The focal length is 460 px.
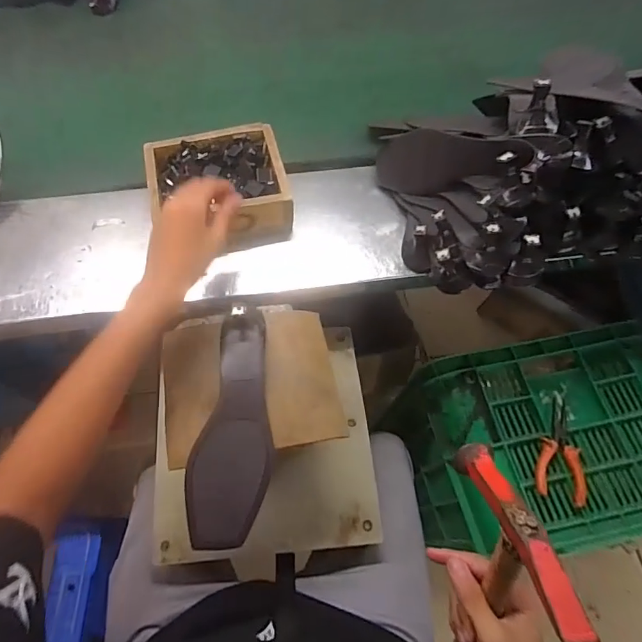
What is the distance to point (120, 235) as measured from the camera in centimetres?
60.1

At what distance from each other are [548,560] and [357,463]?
29.7 centimetres

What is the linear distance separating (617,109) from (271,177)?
0.40 metres

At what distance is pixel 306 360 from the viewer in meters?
0.52

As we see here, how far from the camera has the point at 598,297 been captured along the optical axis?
1.30 metres

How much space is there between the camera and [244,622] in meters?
0.49

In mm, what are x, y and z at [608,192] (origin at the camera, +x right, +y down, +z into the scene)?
(351, -161, 577)

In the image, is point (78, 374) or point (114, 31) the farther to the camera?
point (114, 31)

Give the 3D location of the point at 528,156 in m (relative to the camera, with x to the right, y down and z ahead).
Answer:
(0.218, -0.177, 0.488)

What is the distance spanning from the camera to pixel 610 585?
3.964ft

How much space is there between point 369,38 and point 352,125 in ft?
0.74

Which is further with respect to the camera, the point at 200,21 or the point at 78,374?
the point at 200,21

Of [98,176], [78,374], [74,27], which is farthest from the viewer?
[74,27]

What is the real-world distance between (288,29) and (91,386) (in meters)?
0.77

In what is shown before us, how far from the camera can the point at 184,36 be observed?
0.81 metres

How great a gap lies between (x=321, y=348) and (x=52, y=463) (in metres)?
0.29

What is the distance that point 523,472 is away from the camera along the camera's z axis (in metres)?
0.73

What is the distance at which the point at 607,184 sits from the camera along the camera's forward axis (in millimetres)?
570

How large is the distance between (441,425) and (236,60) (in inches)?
29.44

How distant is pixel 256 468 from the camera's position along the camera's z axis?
0.47m

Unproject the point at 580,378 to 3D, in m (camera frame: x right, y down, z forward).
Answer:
(0.425, 0.090, 0.798)

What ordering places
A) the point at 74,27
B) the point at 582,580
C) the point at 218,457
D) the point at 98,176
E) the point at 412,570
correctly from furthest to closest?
1. the point at 582,580
2. the point at 74,27
3. the point at 98,176
4. the point at 412,570
5. the point at 218,457

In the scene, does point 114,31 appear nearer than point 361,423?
No
